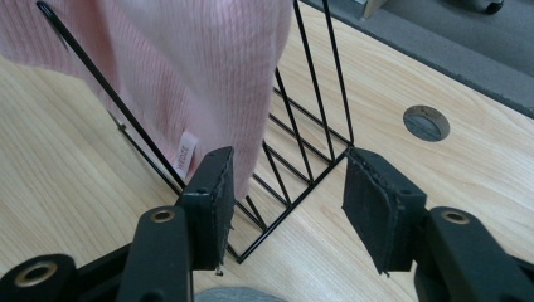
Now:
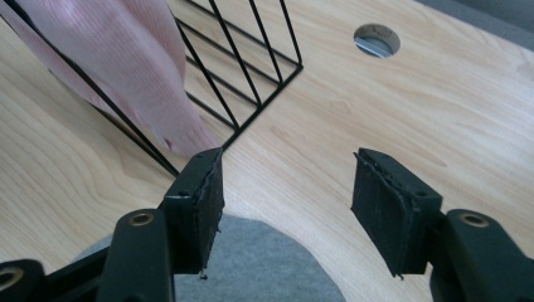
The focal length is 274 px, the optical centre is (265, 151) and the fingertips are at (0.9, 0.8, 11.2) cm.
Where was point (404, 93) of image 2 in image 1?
[455, 182]
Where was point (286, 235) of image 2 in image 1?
out of view
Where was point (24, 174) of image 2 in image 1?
[87, 229]
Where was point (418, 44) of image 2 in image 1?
[468, 130]
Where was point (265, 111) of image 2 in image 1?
[316, 189]
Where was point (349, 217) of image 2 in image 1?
out of view
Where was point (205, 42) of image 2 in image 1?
[270, 118]
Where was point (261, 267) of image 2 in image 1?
out of view
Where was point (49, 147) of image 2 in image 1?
[111, 205]
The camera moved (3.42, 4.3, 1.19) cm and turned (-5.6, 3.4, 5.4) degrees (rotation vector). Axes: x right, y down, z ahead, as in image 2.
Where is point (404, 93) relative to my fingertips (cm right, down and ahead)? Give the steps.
In image 1: (455, 182)
Lens distortion: small
With the camera's turn undone = (455, 182) rotated by (5.6, -3.4, -5.4) degrees = (432, 138)
Disparity in y = 138 - 93 = 45 px
Pixels from centre = 138 - 151 = -13 px
Depth = (focal length · move down - pixels from centre · move ahead) / disparity = (274 · 4.3 - (-13) · 1.19) / 45 = (1178.2 - (-15.47)) / 45 = 1193.67 / 45 = 26.5 cm
Right of the camera ≈ 13.6 cm
Down from the camera ≈ -5.7 cm
Offset = (right, down, depth) - fingertips = (13.6, -5.7, 26.5) - (0.9, 0.8, 11.2) = (12.7, -6.5, 15.3) cm
Between the fingers? no
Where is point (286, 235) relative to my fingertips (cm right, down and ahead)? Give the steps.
In image 1: out of view, so can't triangulate
Depth by eye ≈ 19.8 cm
Right of the camera = (x - centre x) · depth / focal length = (286 - 265) · 19.8 / 274 = 1.5 cm
Down from the camera = (y - centre y) · depth / focal length = (235 - 151) · 19.8 / 274 = 6.1 cm
Offset = (right, down, depth) - fingertips = (1.5, 6.1, 19.8) - (0.9, 0.8, 11.2) = (0.6, 5.3, 8.6) cm
Between the fingers? no
